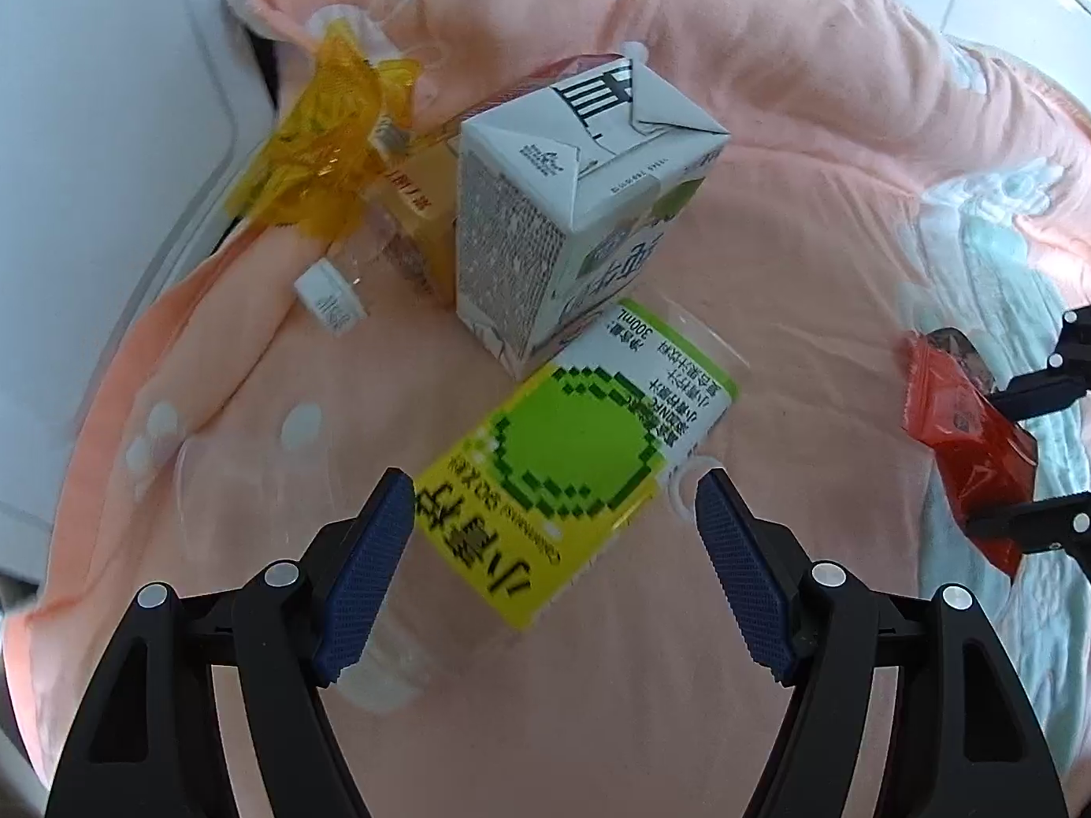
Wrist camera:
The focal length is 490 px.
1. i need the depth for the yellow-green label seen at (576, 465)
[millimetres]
132 mm
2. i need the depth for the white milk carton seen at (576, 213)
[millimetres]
101 mm
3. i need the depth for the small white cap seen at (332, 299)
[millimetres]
166 mm
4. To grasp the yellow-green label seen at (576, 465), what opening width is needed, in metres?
0.049 m
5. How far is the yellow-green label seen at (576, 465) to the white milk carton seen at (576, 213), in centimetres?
6.9 cm
